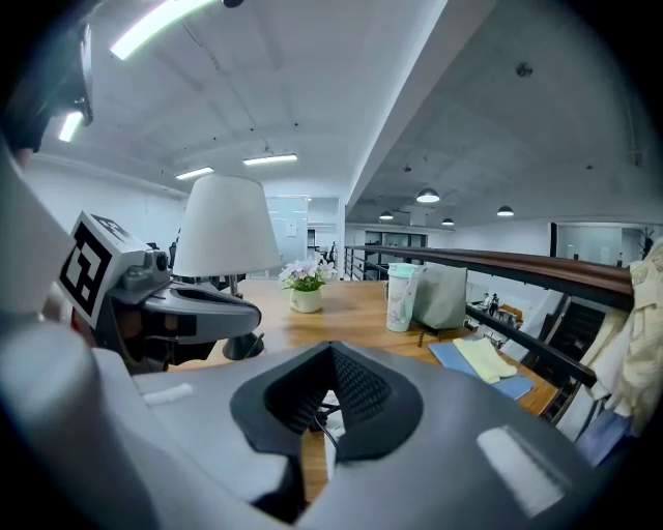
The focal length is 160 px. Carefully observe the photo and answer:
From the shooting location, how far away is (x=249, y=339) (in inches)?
12.17

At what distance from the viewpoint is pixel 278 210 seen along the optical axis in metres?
3.944

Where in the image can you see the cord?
[323,414]

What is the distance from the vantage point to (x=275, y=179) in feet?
12.519

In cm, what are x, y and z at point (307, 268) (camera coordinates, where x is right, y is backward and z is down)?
(-7.8, -49.5, 1.3)

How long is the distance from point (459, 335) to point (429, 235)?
632.3 cm

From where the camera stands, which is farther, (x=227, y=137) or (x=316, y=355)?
(x=227, y=137)

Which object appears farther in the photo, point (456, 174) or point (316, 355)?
point (456, 174)

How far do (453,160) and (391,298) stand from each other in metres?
4.361

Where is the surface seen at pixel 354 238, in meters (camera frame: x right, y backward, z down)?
(0.835, -5.549, -0.934)

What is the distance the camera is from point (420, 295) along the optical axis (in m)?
0.425

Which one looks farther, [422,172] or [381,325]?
[422,172]

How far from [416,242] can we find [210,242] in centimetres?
639.7

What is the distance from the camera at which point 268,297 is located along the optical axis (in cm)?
65.9

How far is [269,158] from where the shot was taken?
2.761 meters

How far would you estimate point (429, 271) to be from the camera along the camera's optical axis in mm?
431

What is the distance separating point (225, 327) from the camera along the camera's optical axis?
0.113 metres

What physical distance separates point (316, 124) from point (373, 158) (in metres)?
1.885
